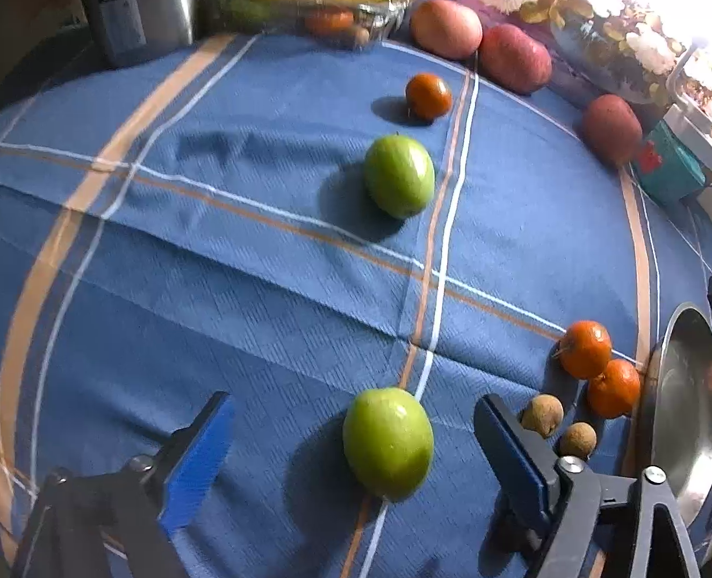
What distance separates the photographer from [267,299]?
15.7 centimetres

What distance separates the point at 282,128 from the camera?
7.58 inches

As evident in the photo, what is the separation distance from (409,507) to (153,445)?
0.426ft

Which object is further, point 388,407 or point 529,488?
point 388,407

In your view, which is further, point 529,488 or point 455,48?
point 455,48

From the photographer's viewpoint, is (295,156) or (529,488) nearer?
(529,488)

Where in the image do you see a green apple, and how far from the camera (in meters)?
(387,443), 0.117 meters

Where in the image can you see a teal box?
[670,161]

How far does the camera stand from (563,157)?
0.25 metres

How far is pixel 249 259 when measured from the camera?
162mm

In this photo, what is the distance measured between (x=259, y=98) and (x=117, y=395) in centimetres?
21.0

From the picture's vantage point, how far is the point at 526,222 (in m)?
0.21

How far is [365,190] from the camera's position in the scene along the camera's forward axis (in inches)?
7.42

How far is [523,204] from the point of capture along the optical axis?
212mm

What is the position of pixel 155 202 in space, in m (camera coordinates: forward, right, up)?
(0.163, -0.117, 0.052)

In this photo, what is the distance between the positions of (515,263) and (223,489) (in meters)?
0.21

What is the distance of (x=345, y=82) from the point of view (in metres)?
0.22

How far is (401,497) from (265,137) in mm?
211

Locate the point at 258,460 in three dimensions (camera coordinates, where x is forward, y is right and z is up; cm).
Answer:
(13.2, -4.5, -7.9)

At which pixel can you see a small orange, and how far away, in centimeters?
(429, 95), 20.0 centimeters
